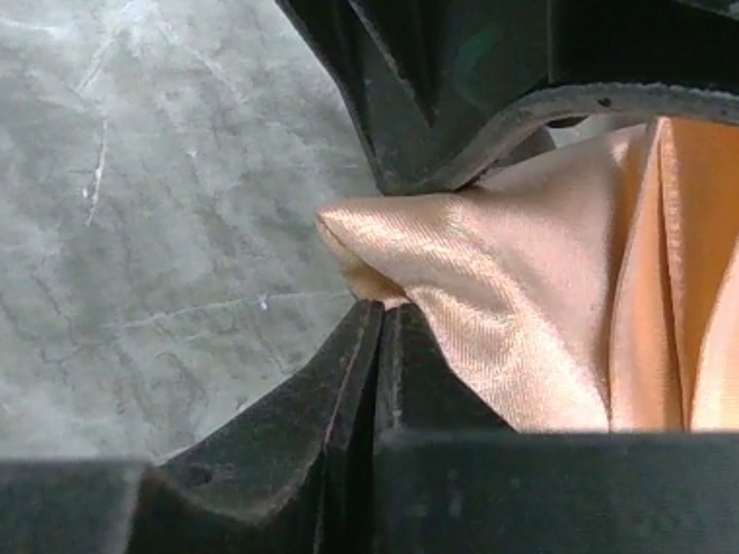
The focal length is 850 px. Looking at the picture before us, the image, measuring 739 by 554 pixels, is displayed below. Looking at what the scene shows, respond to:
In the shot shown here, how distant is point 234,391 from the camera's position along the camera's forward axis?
0.482ft

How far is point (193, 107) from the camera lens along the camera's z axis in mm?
163

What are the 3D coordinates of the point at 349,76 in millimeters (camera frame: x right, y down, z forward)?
(-3, -33, 139)

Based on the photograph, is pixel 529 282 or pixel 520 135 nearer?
pixel 520 135

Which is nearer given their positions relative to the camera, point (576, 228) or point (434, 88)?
point (434, 88)

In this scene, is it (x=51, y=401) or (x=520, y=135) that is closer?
(x=520, y=135)

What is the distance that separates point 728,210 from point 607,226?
0.024m

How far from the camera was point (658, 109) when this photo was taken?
2.76 inches

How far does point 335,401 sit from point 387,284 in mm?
54

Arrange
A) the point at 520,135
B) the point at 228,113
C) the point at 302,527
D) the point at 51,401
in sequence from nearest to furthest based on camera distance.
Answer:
the point at 302,527 < the point at 520,135 < the point at 51,401 < the point at 228,113

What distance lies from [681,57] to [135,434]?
0.107m

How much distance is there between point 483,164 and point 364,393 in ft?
0.132

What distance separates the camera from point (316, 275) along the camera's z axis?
0.516ft

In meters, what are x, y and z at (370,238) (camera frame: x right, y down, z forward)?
(0.000, -0.007, 0.141)

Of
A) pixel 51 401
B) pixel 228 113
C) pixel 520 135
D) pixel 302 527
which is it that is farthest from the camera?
pixel 228 113

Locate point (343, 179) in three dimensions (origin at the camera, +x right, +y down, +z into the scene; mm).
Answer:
(-5, -19, 165)

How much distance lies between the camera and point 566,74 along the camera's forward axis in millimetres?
80

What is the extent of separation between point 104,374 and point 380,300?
47mm

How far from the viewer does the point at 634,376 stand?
153 mm

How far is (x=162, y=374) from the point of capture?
0.145 metres

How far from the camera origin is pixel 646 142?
15.8 cm

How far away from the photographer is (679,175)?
16.2 cm
